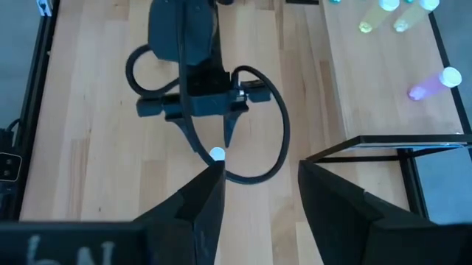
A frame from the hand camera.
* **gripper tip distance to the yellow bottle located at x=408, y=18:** 433 mm
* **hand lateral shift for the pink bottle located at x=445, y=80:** Right by 273 mm
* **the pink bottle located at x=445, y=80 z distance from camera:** 316 mm
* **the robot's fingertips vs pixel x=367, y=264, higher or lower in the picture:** Higher
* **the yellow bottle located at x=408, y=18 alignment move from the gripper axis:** Right by 271 mm, up by 93 mm
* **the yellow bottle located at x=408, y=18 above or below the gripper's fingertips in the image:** Above
